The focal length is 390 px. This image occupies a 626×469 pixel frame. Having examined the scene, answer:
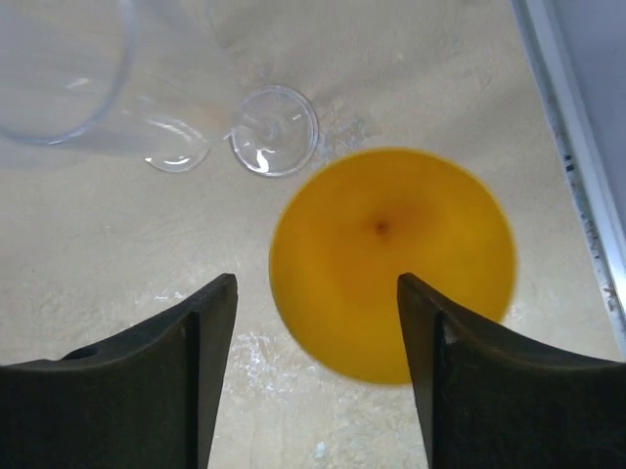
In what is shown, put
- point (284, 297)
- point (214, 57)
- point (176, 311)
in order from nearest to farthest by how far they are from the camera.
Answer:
point (176, 311)
point (284, 297)
point (214, 57)

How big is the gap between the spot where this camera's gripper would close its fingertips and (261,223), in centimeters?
16.5

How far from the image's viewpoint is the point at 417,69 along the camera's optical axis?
27.1cm

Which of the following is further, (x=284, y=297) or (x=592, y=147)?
(x=592, y=147)

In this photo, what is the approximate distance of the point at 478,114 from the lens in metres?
0.270

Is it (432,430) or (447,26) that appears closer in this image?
(432,430)

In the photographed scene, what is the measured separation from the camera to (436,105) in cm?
27.3

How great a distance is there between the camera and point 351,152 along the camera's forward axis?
11.31 inches

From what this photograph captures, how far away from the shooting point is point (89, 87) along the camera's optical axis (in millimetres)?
311

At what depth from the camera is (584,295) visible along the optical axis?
10.93 inches

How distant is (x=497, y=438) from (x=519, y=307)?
0.811ft

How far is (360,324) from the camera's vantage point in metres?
0.145

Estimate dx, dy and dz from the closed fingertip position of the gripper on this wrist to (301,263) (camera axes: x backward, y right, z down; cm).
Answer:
(0.9, -0.5, -0.7)

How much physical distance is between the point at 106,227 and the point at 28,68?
145 millimetres

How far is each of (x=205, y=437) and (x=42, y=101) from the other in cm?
33.9

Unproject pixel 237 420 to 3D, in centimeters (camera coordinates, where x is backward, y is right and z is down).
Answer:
(-33.7, -7.3, 16.0)

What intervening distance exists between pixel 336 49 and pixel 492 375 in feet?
0.871

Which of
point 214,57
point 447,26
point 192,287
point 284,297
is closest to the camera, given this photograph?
point 284,297

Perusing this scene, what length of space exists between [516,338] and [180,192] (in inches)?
11.17

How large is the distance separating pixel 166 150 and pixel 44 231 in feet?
0.461

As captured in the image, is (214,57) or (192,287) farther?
(192,287)

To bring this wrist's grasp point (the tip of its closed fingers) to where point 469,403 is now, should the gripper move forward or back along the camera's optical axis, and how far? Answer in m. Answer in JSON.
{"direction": "back", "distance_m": 0.071}

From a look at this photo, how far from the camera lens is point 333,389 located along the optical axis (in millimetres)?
319

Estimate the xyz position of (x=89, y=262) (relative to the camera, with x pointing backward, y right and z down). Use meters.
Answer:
(-0.336, -0.203, 0.020)

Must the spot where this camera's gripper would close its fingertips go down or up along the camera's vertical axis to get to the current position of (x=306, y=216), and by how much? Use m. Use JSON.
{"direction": "up", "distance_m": 0.024}

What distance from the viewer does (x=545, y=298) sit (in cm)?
28.2

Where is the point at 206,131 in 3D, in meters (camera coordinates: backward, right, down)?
(-0.301, -0.089, -0.085)
